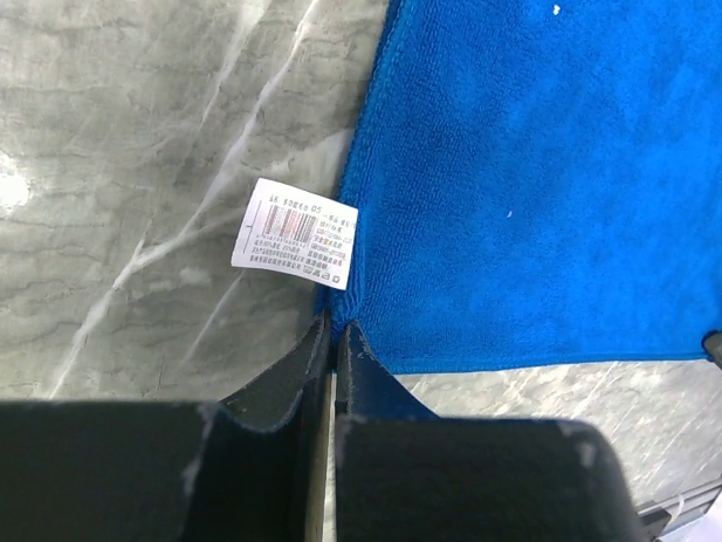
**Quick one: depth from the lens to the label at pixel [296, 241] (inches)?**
5.5 inches.

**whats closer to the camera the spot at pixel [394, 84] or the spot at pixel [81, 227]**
The spot at pixel [81, 227].

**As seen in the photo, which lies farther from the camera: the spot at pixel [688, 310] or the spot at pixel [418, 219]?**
The spot at pixel [688, 310].

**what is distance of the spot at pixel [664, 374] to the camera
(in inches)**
13.8 inches.

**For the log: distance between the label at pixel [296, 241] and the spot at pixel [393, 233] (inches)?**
1.4 inches.

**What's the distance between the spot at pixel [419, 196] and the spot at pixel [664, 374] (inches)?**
12.1 inches.

